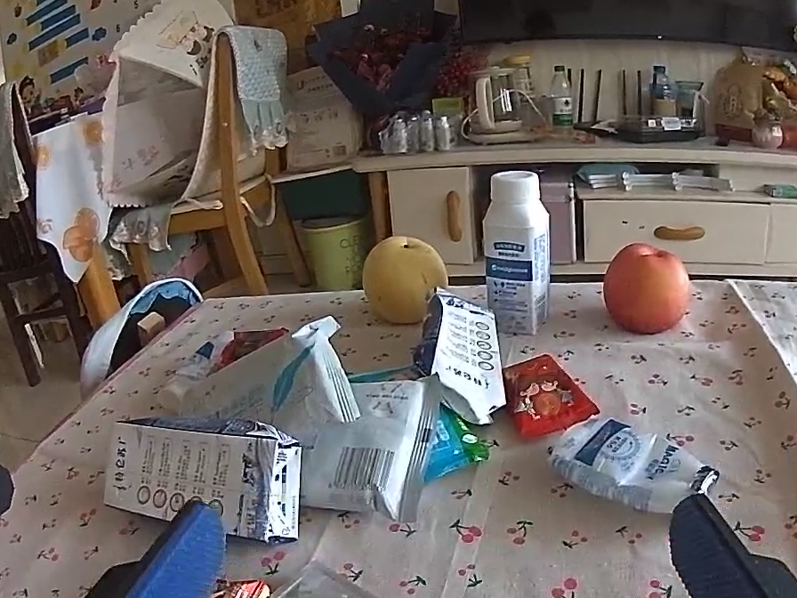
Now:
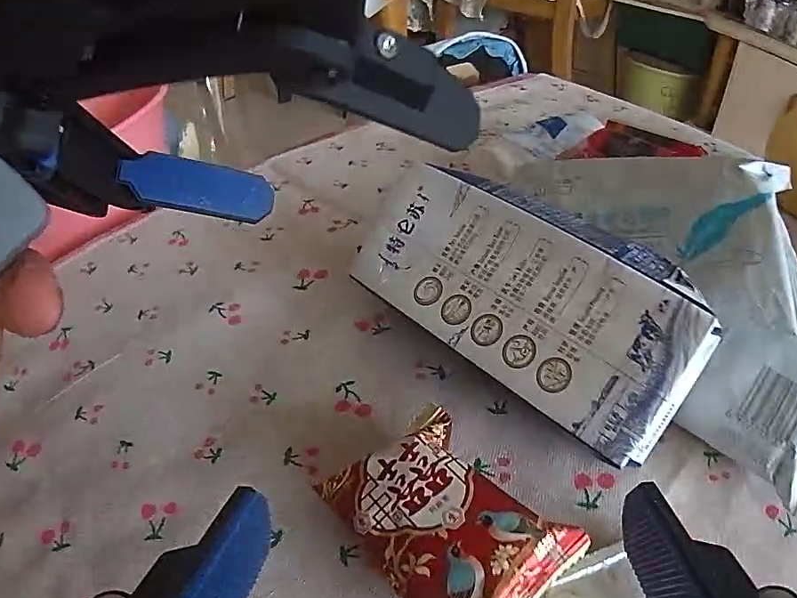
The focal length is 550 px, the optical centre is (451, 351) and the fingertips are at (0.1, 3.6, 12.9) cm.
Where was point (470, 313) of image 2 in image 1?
[166, 497]
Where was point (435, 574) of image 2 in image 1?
out of view
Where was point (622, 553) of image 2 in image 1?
[289, 586]
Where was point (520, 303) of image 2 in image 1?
[186, 480]
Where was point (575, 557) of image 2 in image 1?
[263, 596]
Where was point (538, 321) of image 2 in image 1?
[198, 486]
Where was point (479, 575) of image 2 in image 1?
out of view
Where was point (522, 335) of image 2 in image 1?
[194, 497]
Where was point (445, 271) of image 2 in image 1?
[147, 480]
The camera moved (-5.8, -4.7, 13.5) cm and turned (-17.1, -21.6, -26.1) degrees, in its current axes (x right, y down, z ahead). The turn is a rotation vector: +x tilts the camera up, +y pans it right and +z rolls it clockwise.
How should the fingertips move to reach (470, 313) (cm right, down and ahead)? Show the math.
Match in image 1: (166, 497)
Lens distortion: too large to triangulate
Estimated depth: about 18.9 cm
Right of the camera = (x - centre x) * depth / focal length = (470 - 451) * 18.9 / 550 = 0.7 cm
Down from the camera = (y - centre y) * depth / focal length = (313 - 351) * 18.9 / 550 = -1.3 cm
From the fingertips = (right, down, depth) - fingertips = (0.7, -1.3, 18.9) - (0.1, 3.6, 12.9) = (0.6, -4.9, 6.0) cm
Between the fingers? no
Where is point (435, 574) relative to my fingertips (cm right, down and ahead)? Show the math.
Match in image 1: out of view, so can't triangulate
Estimated depth: about 13.6 cm
Right of the camera: about -0.4 cm
Down from the camera: about 5.9 cm
From the fingertips = (right, down, depth) - fingertips = (-0.4, 5.9, 13.6) - (0.1, 3.6, 12.9) = (-0.5, 2.3, 0.7) cm
Between the fingers? no
